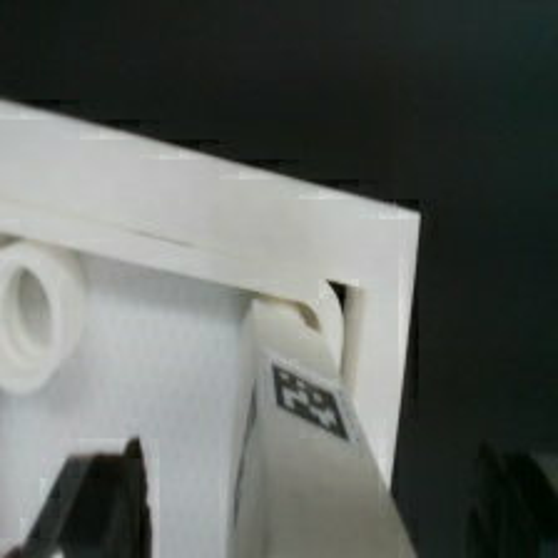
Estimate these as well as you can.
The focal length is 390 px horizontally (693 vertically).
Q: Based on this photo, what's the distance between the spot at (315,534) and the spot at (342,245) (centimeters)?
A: My estimate is 9.8 centimeters.
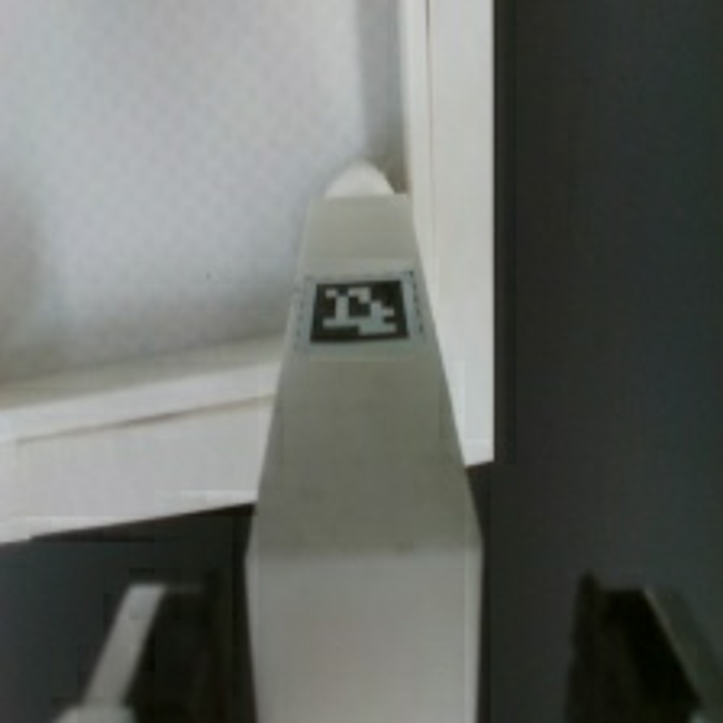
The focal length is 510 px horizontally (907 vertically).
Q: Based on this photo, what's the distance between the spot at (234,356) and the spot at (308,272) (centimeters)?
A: My estimate is 7.9 centimeters.
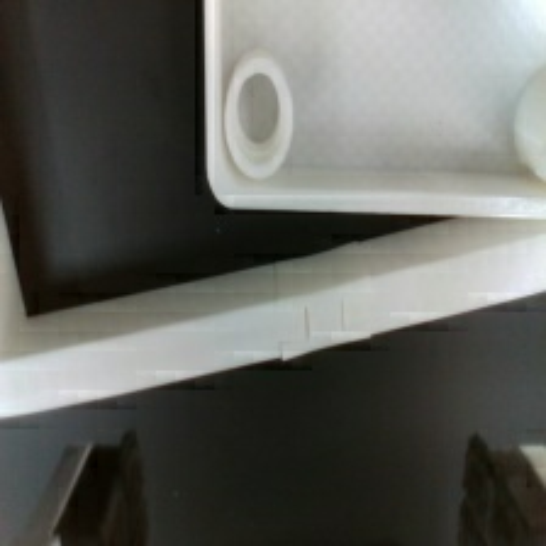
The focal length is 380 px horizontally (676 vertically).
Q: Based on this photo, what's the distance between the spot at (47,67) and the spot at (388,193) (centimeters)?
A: My estimate is 18.4 centimeters.
